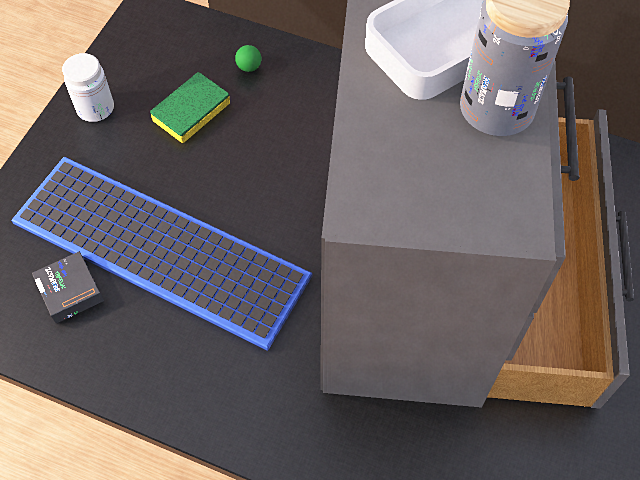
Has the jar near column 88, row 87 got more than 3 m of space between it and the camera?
No.
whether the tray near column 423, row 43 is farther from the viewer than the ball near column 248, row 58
No.
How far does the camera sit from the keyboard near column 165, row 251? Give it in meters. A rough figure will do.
1.2 m.
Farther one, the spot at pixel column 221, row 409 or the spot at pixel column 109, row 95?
The spot at pixel column 109, row 95.
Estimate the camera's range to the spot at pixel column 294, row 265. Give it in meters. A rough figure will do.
1.2 m.
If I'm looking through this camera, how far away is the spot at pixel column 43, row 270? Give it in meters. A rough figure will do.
1.2 m.
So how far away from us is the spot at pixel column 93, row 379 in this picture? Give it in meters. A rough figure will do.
1.2 m.
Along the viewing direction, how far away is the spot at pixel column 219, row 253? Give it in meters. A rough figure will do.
1.2 m.
